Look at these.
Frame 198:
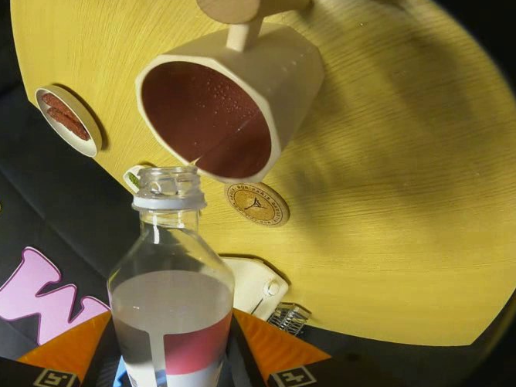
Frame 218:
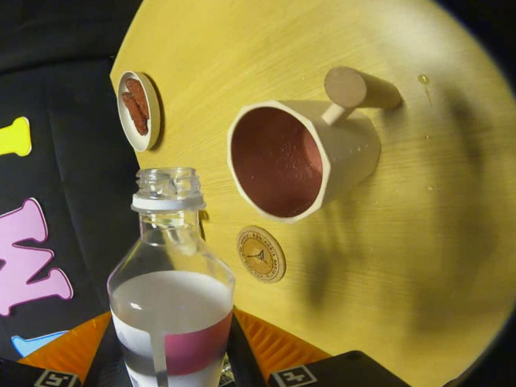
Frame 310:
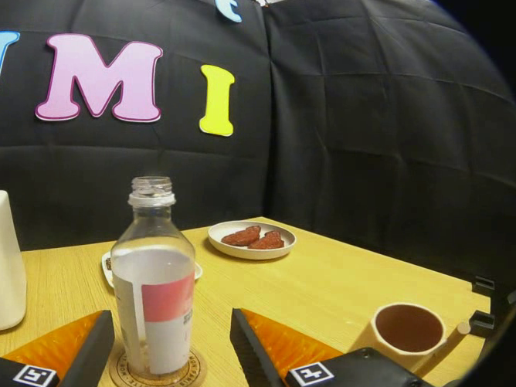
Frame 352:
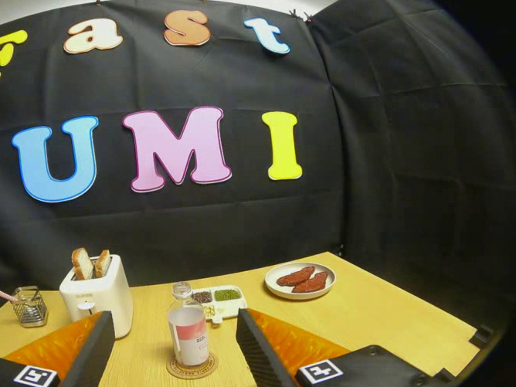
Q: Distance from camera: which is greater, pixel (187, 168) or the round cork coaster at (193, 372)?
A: Pixel (187, 168).
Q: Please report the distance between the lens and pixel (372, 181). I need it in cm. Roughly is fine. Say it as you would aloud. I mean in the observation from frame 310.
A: Ninety-four centimetres.
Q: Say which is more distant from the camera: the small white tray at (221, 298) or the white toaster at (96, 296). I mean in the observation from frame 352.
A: The small white tray.
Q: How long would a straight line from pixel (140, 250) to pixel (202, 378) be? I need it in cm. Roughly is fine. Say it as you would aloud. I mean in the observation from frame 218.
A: Nine centimetres.
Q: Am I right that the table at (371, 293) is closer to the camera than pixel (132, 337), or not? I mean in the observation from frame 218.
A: No.
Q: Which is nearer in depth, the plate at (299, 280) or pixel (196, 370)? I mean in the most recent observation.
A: Pixel (196, 370).
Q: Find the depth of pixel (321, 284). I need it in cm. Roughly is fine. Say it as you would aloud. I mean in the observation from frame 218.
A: Thirty-two centimetres.
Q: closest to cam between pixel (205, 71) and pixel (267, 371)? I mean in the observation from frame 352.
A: Pixel (267, 371).
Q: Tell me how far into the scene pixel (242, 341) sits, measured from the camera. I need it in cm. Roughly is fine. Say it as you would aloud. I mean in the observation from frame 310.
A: Eleven centimetres.
